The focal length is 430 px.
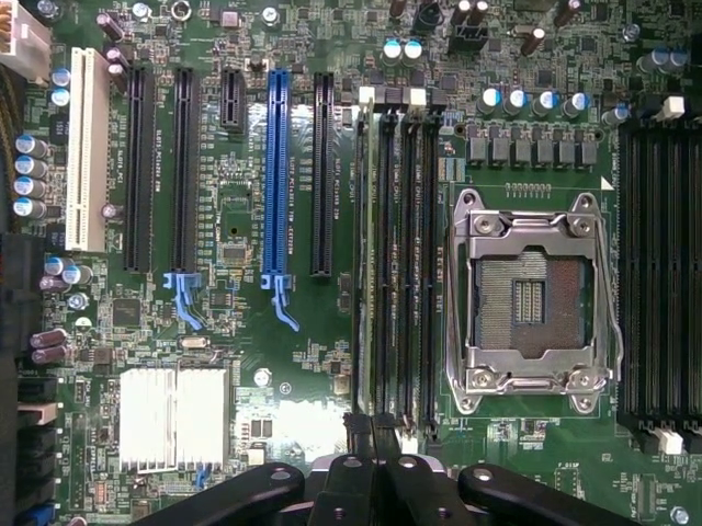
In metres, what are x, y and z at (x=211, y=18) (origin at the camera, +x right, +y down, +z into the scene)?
(-0.065, -0.117, 0.199)

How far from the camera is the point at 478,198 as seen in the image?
20.2cm

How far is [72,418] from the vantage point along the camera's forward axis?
193mm

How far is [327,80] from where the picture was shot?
0.20 metres

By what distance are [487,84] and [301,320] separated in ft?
0.47

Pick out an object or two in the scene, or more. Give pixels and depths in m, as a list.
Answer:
- ram [371, 241]: 0.198 m

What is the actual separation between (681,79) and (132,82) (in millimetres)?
259

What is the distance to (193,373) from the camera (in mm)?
189

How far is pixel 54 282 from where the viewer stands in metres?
0.18

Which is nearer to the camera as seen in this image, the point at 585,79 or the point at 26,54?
the point at 26,54

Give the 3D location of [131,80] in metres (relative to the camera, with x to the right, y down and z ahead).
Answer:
(-0.097, -0.083, 0.190)

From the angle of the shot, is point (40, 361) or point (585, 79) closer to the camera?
point (40, 361)

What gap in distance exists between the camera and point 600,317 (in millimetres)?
201

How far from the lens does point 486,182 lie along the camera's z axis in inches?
7.97

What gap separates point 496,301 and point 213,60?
0.17 m

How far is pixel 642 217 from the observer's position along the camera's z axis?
204mm

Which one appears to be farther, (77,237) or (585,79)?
(585,79)

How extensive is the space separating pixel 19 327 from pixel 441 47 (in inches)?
8.80
